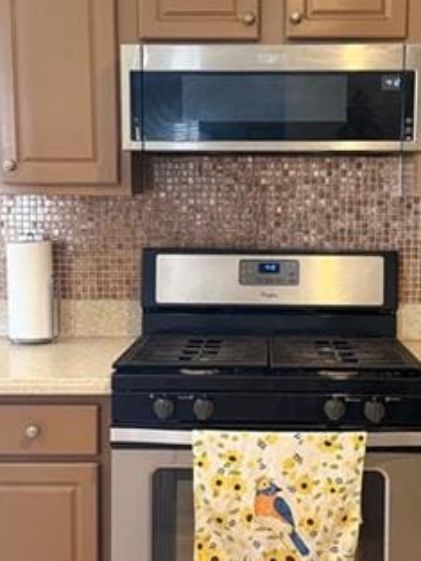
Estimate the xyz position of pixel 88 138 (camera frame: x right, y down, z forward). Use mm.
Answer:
(-340, -398, 2424)

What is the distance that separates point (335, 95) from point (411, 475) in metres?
1.00

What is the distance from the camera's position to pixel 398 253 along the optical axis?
265cm

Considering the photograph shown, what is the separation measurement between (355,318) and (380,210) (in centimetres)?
35

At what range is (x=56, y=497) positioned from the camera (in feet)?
7.24

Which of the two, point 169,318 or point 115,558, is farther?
point 169,318

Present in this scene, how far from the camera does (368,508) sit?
2102mm

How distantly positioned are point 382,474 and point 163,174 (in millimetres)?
1149

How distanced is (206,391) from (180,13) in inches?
41.1

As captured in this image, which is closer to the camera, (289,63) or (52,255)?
(289,63)

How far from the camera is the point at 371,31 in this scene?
2323mm

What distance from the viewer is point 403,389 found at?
207cm

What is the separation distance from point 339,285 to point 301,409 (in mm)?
648

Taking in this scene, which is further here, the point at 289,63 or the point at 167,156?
the point at 167,156

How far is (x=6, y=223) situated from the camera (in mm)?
2755

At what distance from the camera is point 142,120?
2324 millimetres

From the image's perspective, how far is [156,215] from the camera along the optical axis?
2696mm

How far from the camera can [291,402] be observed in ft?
6.79

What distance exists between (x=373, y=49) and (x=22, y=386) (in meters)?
1.26

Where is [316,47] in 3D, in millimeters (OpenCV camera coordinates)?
(281, -614, 2249)

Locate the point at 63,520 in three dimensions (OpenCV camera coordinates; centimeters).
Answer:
(-37, 62, 221)
